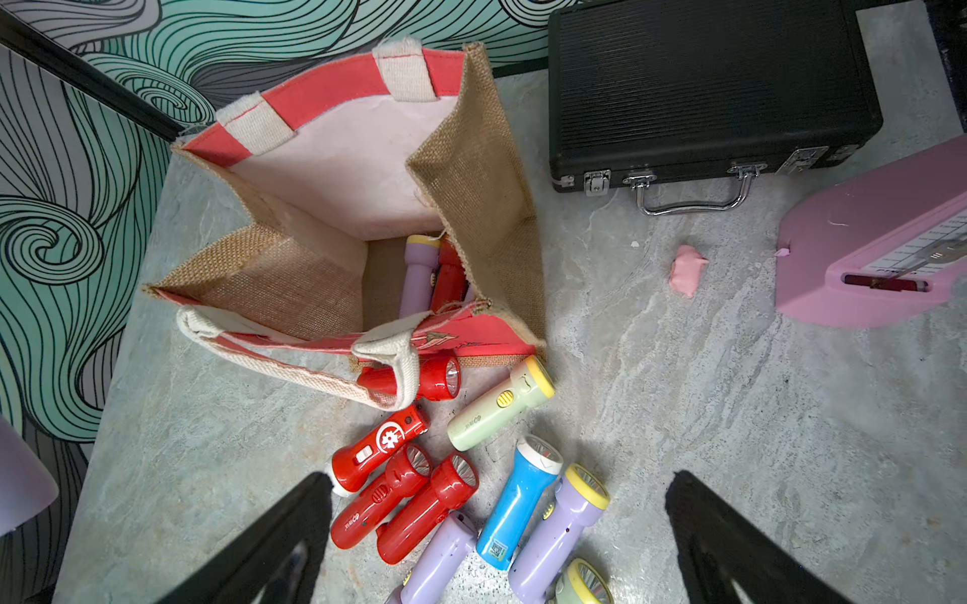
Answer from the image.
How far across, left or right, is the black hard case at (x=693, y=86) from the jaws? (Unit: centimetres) 21.0 centimetres right
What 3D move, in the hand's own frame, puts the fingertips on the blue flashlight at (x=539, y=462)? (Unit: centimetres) 4.5 centimetres right, 18.7 centimetres down, 16.3 centimetres forward
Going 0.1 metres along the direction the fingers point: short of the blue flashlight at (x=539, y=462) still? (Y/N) Y
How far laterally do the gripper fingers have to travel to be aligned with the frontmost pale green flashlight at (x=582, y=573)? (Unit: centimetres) 8.6 centimetres right
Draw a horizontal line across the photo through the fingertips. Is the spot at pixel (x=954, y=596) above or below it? below
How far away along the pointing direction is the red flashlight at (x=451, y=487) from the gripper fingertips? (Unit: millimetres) 167 millimetres
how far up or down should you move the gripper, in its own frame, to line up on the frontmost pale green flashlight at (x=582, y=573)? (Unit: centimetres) 27.6 centimetres down
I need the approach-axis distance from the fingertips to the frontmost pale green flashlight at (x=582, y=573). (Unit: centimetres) 11.9 centimetres
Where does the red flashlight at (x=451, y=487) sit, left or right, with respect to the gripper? left
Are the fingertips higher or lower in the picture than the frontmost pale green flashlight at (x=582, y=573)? higher
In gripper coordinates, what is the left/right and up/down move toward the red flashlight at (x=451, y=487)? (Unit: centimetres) 4.2 centimetres left, 22.7 centimetres down
